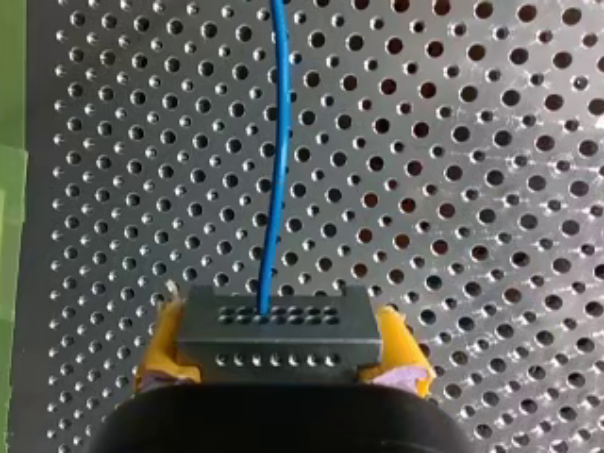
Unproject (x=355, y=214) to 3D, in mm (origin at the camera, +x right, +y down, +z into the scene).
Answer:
(30, -7, 316)

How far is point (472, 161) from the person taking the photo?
0.30 meters

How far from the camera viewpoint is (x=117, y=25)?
32.2cm

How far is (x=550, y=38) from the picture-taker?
287 millimetres

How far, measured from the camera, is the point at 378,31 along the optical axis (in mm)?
298

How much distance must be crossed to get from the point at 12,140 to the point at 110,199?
7.3 centimetres

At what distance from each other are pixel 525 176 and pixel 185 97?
187mm

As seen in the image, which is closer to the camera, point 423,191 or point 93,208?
point 423,191

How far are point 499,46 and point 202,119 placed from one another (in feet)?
0.52

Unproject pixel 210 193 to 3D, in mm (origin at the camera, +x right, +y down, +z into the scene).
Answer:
(-54, -19, 331)

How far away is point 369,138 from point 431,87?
0.133 ft

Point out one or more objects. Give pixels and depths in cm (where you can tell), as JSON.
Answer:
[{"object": "perforated table", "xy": [480, 189], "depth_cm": 30.2}, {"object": "dark connector", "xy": [280, 321]}, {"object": "blue cable", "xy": [280, 170]}]

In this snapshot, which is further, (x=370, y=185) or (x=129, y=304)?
(x=129, y=304)

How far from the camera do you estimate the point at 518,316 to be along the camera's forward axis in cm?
31.0

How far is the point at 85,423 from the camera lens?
1.225 ft

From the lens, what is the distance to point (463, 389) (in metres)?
0.32

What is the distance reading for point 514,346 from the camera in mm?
313
